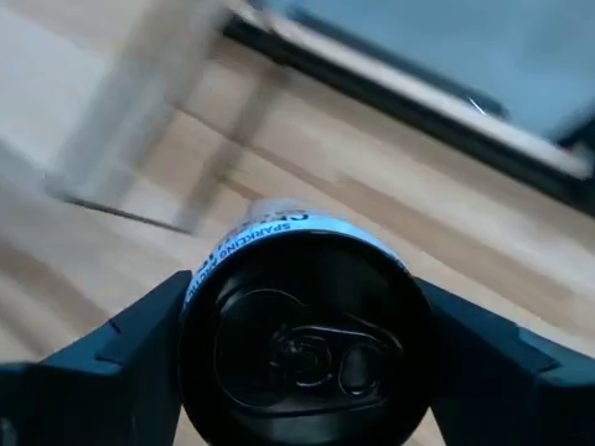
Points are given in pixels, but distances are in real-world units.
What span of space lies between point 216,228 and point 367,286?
34.4 centimetres

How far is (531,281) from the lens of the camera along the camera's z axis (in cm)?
36.2

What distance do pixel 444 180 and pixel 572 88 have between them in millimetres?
141

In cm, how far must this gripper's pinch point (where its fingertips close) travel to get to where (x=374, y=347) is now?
3.2

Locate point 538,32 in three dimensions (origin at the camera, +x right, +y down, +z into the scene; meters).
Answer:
(0.229, -0.181, 0.395)

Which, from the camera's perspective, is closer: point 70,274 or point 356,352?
point 356,352

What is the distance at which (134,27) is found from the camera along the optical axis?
0.936ft

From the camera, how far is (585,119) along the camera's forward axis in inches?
14.75

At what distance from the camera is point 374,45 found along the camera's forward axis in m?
0.411

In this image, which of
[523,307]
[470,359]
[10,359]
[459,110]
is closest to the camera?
[470,359]

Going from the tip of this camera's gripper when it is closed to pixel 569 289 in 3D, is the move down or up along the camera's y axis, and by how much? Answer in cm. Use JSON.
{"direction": "down", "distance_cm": 3.8}

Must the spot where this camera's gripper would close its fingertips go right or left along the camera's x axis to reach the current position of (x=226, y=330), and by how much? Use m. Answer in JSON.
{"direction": "left", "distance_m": 0.017}

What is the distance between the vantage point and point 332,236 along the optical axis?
80 millimetres

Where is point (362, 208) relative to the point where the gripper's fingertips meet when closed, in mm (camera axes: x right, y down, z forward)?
(59, -32, 282)

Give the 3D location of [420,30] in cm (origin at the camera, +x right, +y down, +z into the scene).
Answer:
(12.4, -19.5, 41.2)

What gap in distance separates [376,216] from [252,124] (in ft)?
0.524

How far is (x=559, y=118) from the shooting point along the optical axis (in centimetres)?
38.0

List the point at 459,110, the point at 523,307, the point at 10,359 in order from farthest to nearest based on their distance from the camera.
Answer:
the point at 10,359, the point at 459,110, the point at 523,307

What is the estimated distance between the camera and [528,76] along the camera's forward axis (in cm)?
39.0

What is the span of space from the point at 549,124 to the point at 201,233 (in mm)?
346

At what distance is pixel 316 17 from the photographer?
43.1 centimetres

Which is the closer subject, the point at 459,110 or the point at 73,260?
the point at 459,110

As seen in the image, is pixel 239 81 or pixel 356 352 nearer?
pixel 356 352

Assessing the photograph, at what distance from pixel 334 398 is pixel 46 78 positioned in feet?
1.067

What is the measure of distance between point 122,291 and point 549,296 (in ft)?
1.338

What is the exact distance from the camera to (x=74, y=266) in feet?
1.403

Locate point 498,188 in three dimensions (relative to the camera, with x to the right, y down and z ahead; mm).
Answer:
(182, -31, 377)
